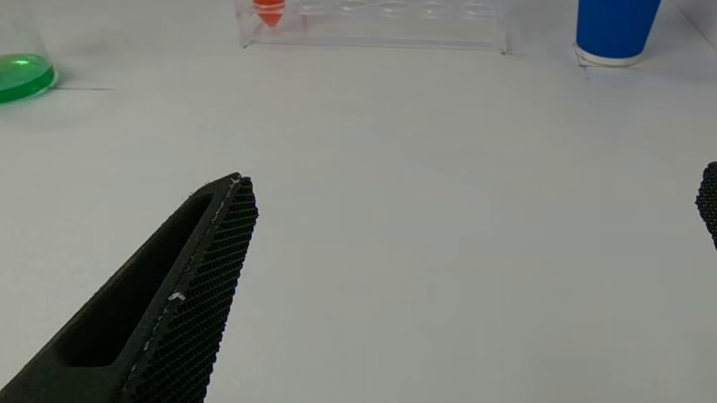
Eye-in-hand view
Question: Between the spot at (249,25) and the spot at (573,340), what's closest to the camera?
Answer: the spot at (573,340)

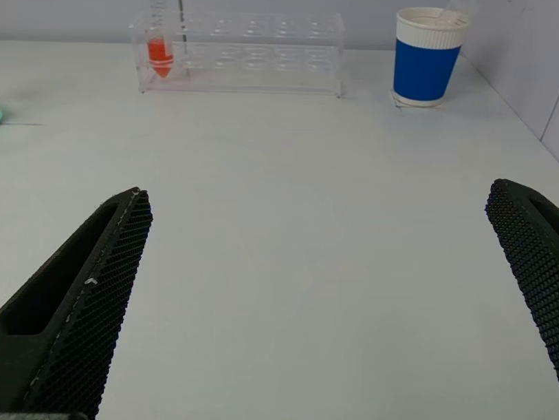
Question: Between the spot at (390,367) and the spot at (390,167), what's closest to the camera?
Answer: the spot at (390,367)

